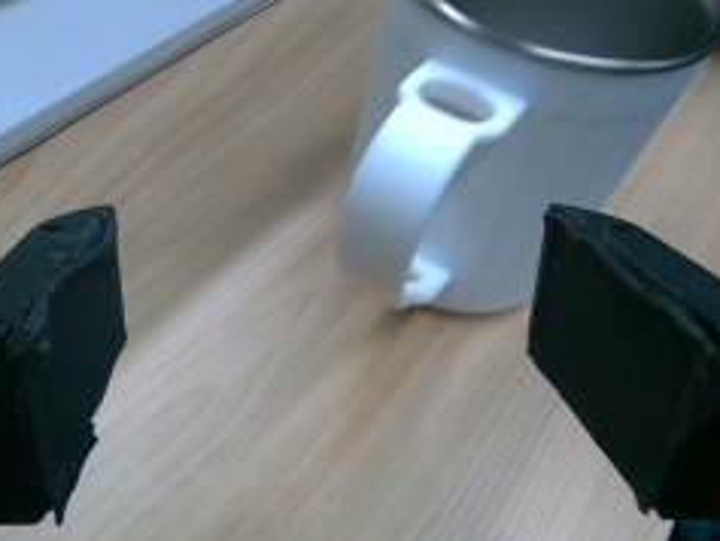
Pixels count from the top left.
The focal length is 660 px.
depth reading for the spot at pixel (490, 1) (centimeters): 21.6
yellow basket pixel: no yellow basket visible
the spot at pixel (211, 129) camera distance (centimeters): 26.9
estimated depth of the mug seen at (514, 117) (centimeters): 16.0
